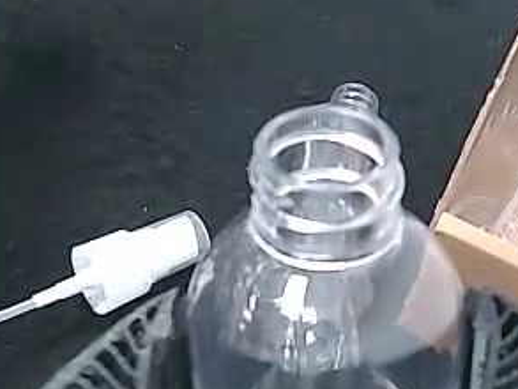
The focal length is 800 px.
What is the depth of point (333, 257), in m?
0.11
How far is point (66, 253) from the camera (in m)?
0.29
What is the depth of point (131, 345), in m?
0.12
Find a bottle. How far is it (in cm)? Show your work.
Position in the image: (326, 297)
Edges: (192, 350), (459, 344)
Size in the image = √((459 − 192)² + (350 − 344)²) = 267 px
Physical size ≈ 3.9 cm
Distance from the camera = focal length × physical size ÷ size in the image = 800 × 3.9 ÷ 267 = 11.7 cm
